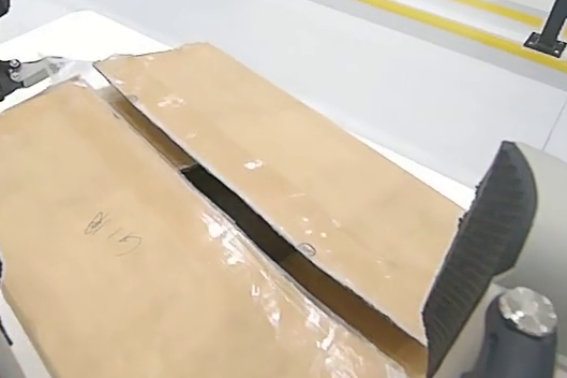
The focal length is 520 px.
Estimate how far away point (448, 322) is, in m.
0.094
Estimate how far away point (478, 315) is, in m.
0.083
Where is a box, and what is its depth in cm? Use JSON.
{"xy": [220, 271], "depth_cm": 27.1}
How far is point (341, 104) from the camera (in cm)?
169.4
